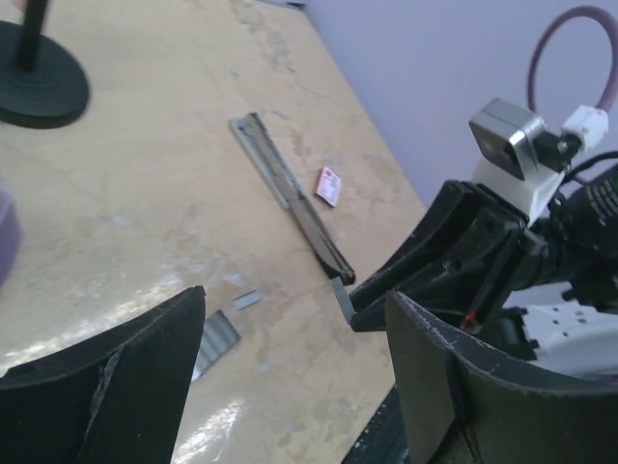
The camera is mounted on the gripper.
<question>Give me the depth of the spot at pixel (x=589, y=244).</question>
<answer>About 27.1 cm</answer>
<question>Has the spot at pixel (x=108, y=295) got more than 14 cm of space between it and the camera? Reply YES or NO.</question>
<answer>YES</answer>
<question>quick check: the spot at pixel (x=9, y=149) or the spot at pixel (x=545, y=265) closer to cam?</question>
<answer>The spot at pixel (x=545, y=265)</answer>
<question>Next, the distance between the spot at pixel (x=292, y=176) and the spot at pixel (x=9, y=149).</question>
<answer>About 31.2 cm</answer>
<question>Which object, the spot at pixel (x=292, y=176) or the spot at pixel (x=522, y=227), has more distance to the camera?</question>
<answer>The spot at pixel (x=292, y=176)</answer>
<question>Estimate how far the spot at pixel (x=522, y=227) lies from the spot at pixel (x=108, y=295) in the physical scene.</question>
<answer>About 33.7 cm</answer>
<question>In this picture, how far from the camera is the spot at pixel (x=417, y=243)?</question>
<answer>About 26.7 cm</answer>
<question>How far from the spot at pixel (x=589, y=244) is the spot at pixel (x=417, y=243)?</question>
<answer>About 12.7 cm</answer>
